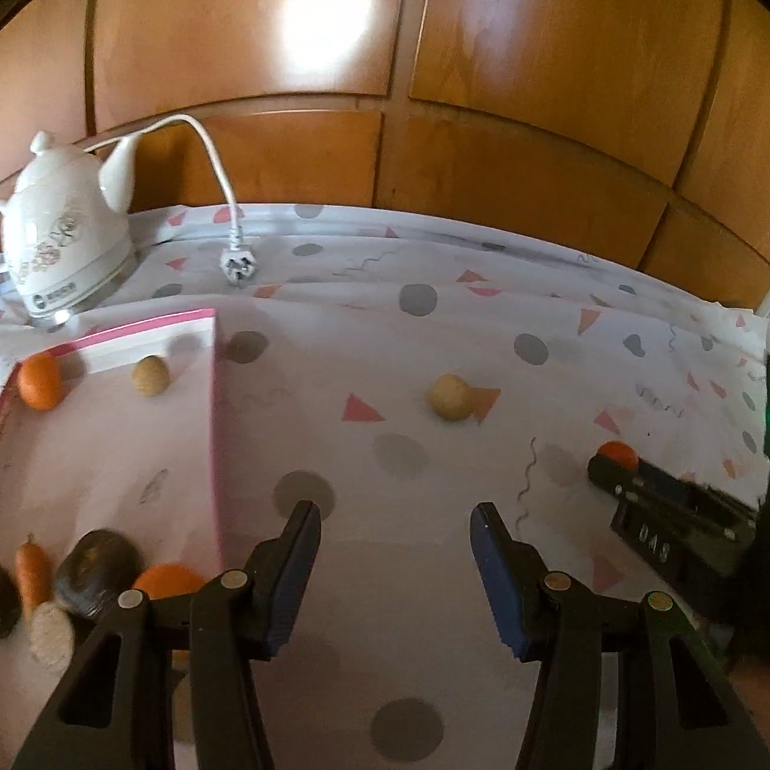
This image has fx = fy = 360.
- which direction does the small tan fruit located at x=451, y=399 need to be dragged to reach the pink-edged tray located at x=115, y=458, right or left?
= left
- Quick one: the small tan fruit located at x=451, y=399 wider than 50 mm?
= no
